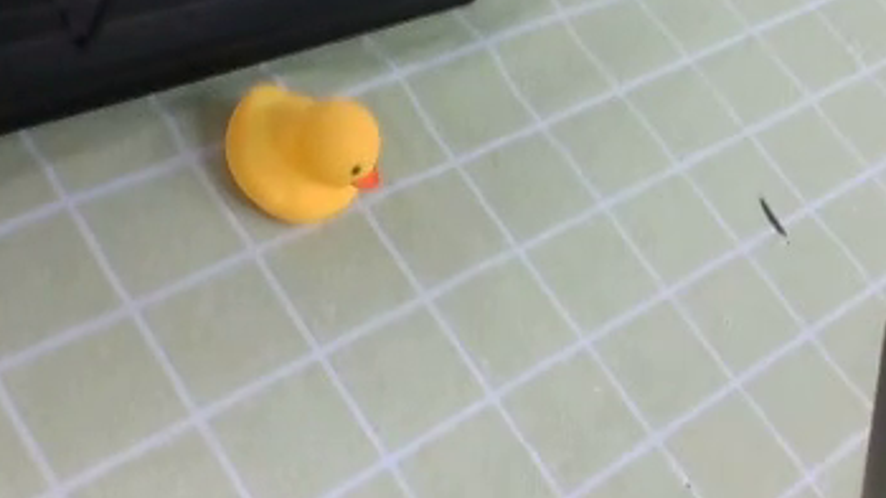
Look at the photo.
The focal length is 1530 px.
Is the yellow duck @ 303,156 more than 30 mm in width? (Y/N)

Y.

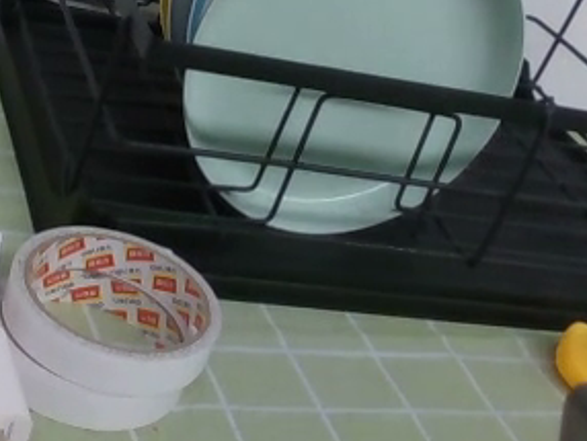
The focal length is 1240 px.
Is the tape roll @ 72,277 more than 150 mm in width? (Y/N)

N.

